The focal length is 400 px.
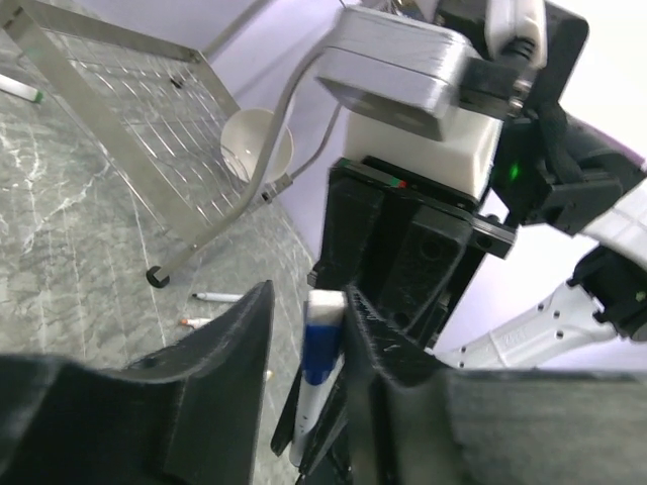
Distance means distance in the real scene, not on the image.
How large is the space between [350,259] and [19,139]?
365 millimetres

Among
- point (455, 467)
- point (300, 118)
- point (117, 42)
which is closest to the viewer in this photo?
point (455, 467)

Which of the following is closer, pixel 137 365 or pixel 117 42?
pixel 137 365

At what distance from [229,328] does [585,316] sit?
44.1 centimetres

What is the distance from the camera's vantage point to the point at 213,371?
0.072 m

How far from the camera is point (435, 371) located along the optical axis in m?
0.071

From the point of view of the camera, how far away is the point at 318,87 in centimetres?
80.1

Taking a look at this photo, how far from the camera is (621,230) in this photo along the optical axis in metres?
0.294

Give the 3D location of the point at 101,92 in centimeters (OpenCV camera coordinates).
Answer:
(-28.3, -19.6, 50.2)

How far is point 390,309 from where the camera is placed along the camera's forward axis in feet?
0.523

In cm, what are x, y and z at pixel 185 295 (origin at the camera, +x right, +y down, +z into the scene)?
(-14.7, 5.4, 42.5)

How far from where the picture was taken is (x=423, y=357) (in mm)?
82

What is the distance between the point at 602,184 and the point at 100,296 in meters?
0.373

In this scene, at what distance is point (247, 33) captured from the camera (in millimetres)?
825

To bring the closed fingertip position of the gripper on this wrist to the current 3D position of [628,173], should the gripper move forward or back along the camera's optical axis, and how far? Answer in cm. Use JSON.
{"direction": "forward", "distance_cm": 8.0}

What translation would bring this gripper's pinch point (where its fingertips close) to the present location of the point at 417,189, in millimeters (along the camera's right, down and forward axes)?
(43, -40, 7)

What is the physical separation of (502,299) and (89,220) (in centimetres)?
68.2

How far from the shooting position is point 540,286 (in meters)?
0.714

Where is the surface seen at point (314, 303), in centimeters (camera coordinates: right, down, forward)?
(-0.2, 1.8, 12.4)

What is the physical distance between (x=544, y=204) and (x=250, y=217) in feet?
1.642

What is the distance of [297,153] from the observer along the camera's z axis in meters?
0.834

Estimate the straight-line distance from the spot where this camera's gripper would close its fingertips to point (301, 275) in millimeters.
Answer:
551

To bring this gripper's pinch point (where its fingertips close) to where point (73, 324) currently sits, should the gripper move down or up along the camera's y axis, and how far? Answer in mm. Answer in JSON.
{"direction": "down", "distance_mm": 44}

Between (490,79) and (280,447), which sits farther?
(280,447)

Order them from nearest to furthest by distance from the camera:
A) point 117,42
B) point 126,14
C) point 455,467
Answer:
1. point 455,467
2. point 117,42
3. point 126,14

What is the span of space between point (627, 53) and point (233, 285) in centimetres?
70.8

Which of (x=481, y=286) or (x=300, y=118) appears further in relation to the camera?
(x=300, y=118)
